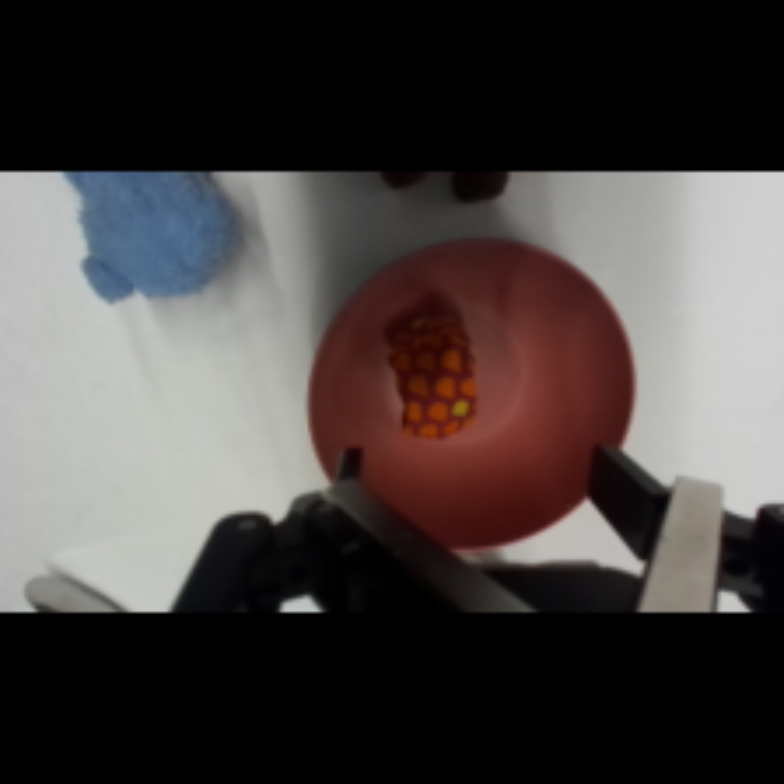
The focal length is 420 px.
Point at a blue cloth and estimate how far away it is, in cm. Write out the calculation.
Location: (148, 232)
Endpoints: (89, 236), (236, 236)
Size in pixels = 236 - 89 = 147 px
Actual size ≈ 6.6 cm
Depth = focal length · actual size / size in pixels = 420 · 6.6 / 147 = 18.9 cm
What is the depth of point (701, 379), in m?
0.286
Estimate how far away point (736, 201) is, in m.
0.253
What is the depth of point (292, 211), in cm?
24.7
